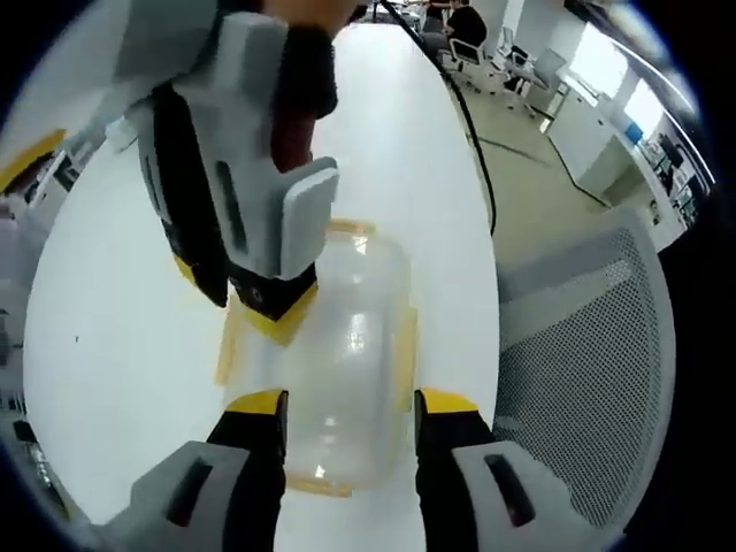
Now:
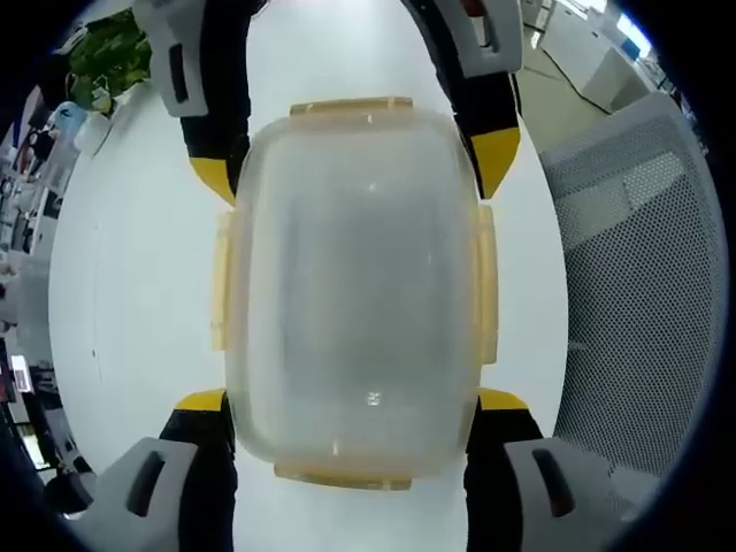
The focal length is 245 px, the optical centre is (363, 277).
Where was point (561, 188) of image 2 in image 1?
[510, 292]
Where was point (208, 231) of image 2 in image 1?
hidden
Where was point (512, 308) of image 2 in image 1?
[440, 389]
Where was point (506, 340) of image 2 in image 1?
hidden
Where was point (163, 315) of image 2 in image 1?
[158, 332]
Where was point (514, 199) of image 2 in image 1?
[460, 302]
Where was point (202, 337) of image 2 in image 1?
[190, 361]
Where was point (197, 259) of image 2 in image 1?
[198, 298]
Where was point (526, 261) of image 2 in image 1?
[459, 354]
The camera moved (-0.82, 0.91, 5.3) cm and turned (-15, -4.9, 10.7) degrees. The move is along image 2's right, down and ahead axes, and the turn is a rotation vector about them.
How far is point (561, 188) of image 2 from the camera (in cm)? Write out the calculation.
Match in image 1: (510, 292)
Lens distortion: too large to triangulate
Estimated depth: about 16.0 cm
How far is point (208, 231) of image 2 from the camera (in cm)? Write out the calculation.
Match in image 1: hidden, so can't triangulate
Estimated depth: about 17.8 cm
